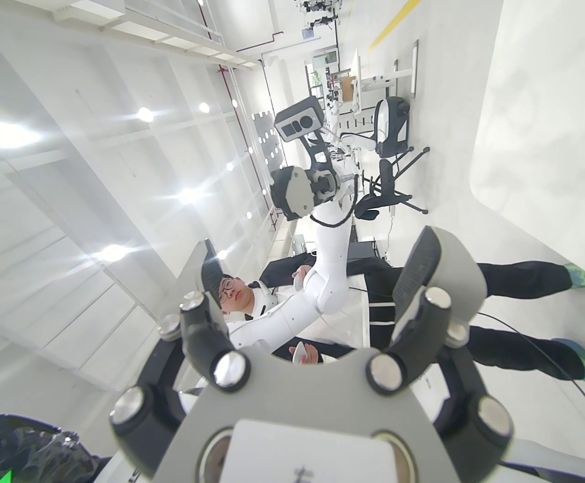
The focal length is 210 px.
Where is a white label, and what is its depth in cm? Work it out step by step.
Pixel: (265, 452)
Edge pixels: (228, 451), (392, 451)
Apparent span = 392 - 228 = 164 px
True span ~ 3.6 cm
Depth = focal length * true span / apparent span = 210 * 3.6 / 164 = 4.6 cm
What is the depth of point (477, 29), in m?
1.238
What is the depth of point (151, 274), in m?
3.239
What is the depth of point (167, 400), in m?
0.064
